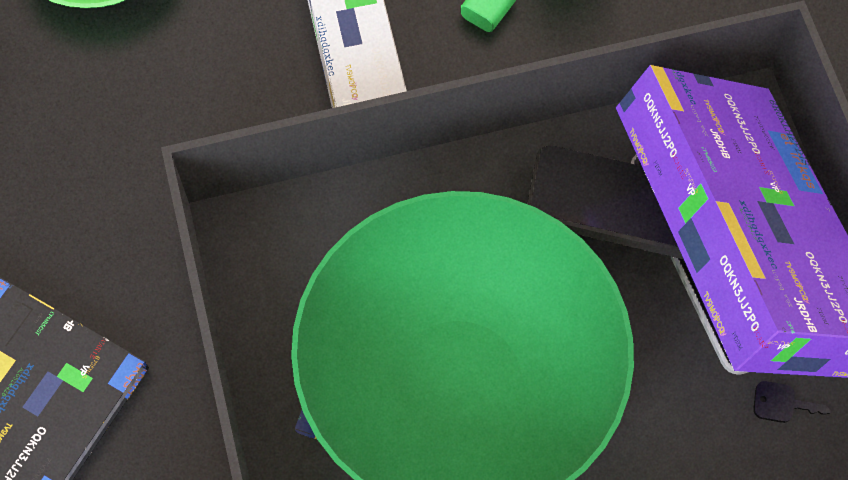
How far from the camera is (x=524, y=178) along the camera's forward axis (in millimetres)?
889

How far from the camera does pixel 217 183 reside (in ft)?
2.840

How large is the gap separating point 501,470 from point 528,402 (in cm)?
4.7

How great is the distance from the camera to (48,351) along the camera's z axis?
32.68 inches

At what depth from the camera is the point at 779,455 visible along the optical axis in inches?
32.41

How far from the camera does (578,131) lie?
0.903 metres

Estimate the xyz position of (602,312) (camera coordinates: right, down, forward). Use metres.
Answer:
(0.102, 0.042, 0.803)

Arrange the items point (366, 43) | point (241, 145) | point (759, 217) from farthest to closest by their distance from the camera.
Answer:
point (366, 43) > point (241, 145) > point (759, 217)

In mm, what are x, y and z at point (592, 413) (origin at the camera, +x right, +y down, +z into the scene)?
(96, 98, 794)

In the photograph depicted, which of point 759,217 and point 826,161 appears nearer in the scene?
point 759,217

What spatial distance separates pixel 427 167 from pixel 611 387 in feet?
0.643

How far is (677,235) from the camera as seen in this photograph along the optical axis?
0.787m

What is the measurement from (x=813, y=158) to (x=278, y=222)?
34.1cm

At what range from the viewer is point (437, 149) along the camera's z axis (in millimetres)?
896

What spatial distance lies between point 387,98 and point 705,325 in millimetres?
236

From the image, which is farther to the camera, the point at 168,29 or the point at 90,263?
the point at 168,29

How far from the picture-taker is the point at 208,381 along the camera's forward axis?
0.839m

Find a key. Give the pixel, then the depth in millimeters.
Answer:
[781, 402], 832 millimeters
